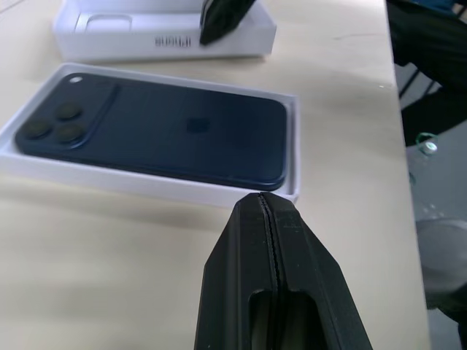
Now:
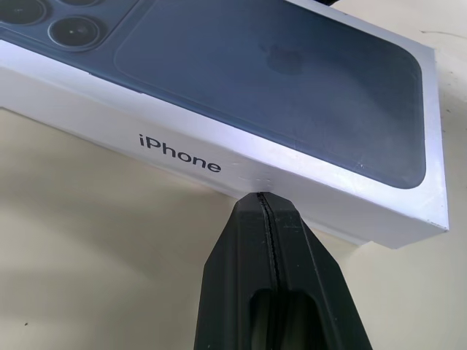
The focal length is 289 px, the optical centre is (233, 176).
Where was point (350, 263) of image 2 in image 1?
hidden
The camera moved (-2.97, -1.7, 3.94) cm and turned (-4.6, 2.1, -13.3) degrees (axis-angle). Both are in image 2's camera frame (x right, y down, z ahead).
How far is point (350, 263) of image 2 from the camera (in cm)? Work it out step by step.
In image 1: hidden, so can't triangulate
Depth ~ 11.7 cm
